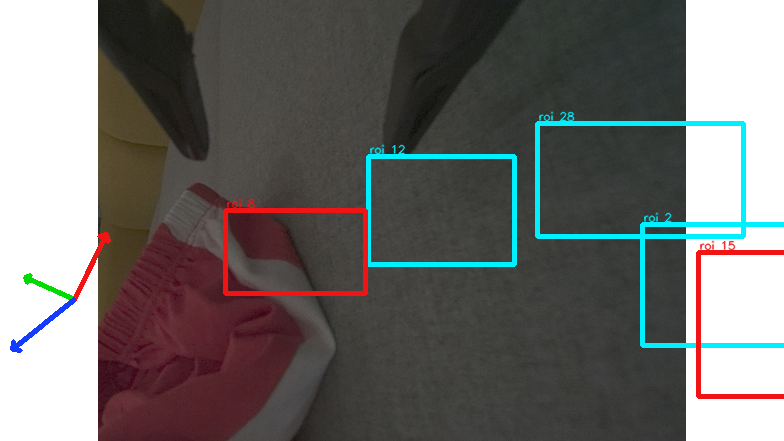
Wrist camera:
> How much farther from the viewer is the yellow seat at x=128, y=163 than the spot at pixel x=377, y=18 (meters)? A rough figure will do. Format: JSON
{"estimate_m": 1.52}
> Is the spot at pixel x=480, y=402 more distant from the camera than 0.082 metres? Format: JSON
{"estimate": true}
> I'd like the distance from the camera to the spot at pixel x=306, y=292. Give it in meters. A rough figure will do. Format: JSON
{"estimate_m": 0.16}
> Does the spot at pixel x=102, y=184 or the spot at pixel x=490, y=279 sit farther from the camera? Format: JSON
{"estimate": "spot at pixel x=102, y=184"}
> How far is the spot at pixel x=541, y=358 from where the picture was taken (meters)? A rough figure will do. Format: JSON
{"estimate_m": 0.10}
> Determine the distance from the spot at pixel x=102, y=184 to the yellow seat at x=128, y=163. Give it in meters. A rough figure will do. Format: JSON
{"estimate_m": 0.43}
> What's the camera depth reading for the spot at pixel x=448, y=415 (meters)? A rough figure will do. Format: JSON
{"estimate_m": 0.12}
